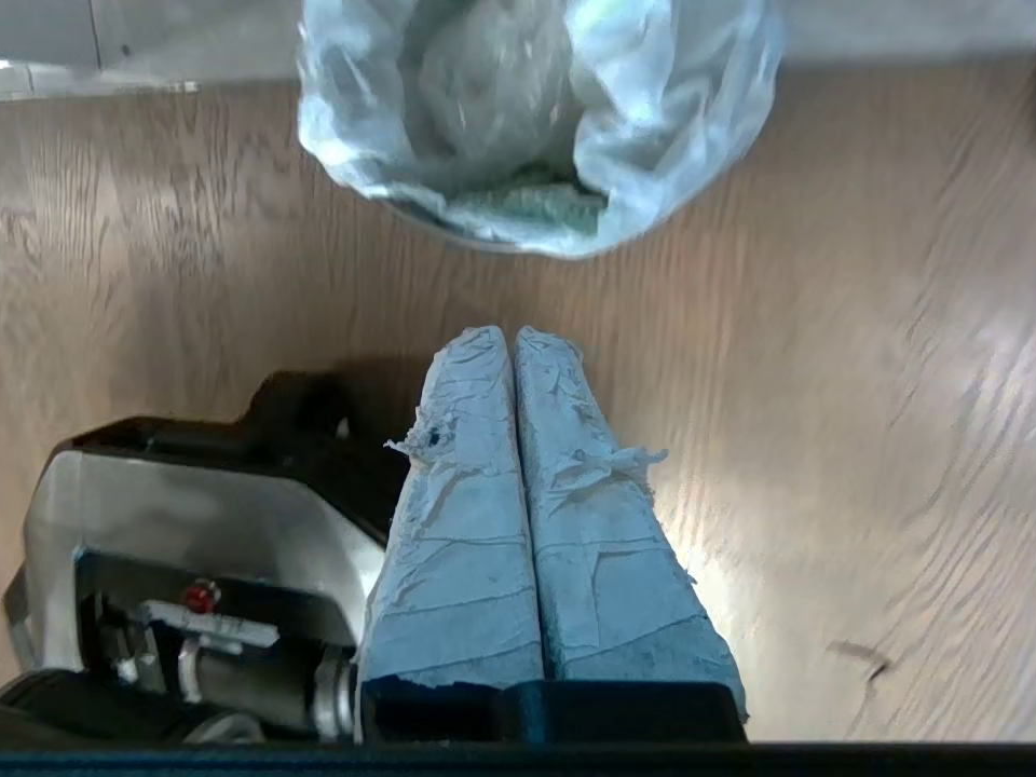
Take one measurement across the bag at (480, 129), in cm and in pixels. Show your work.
True size ≈ 21.4 cm
Edge pixels: (298, 129), (760, 129)
Apparent size = 760 - 298 = 462 px
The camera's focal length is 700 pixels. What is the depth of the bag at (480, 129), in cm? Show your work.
Distance = focal length · true size / apparent size = 700 · 21.4 / 462 = 32.4 cm
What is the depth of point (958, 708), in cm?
63.7
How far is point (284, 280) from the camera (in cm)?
72.7
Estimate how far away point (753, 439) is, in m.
0.619
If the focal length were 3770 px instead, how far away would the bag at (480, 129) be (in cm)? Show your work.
Distance = focal length · true size / apparent size = 3770 · 21.4 / 462 = 174.6 cm
